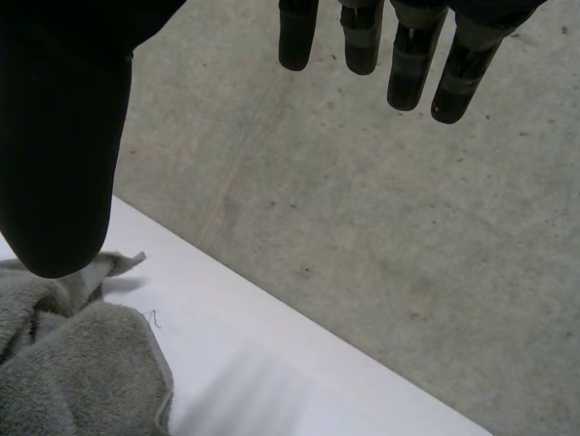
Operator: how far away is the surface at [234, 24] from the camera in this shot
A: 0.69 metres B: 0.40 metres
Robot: A
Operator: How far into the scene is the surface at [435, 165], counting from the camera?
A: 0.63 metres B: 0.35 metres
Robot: A
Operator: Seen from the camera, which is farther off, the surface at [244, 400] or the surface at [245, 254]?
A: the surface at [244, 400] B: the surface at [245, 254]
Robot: B
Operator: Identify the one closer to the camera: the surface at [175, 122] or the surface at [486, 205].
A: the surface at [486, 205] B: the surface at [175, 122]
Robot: A
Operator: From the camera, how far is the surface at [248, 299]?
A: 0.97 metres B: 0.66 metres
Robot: B
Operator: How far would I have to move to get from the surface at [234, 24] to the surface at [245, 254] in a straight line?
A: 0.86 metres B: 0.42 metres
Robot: B
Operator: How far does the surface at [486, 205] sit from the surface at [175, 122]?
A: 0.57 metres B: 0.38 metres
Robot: A
